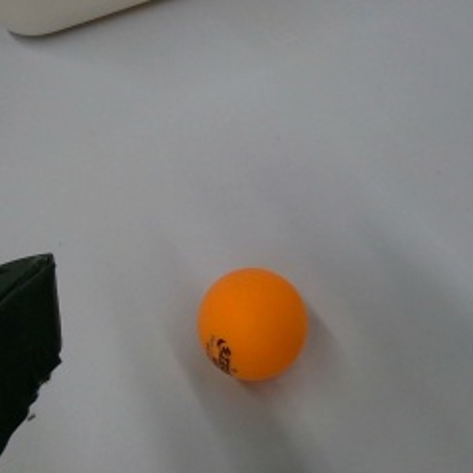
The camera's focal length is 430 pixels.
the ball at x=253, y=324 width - 0.039 meters.
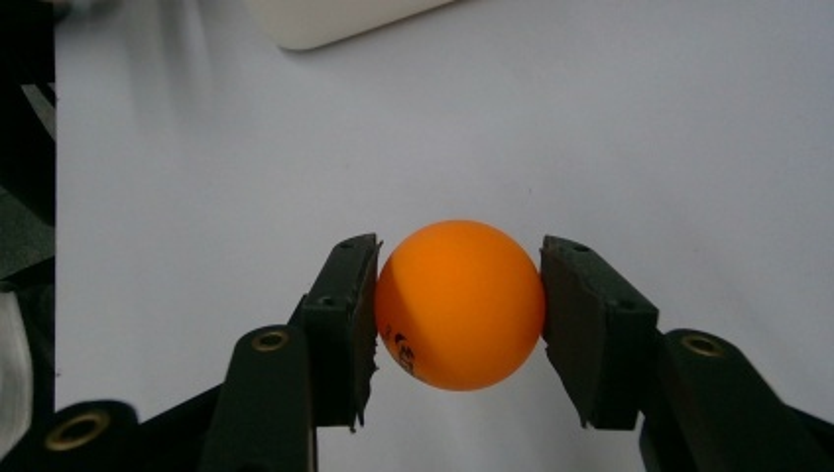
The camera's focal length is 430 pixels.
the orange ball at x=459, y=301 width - 0.034 meters.
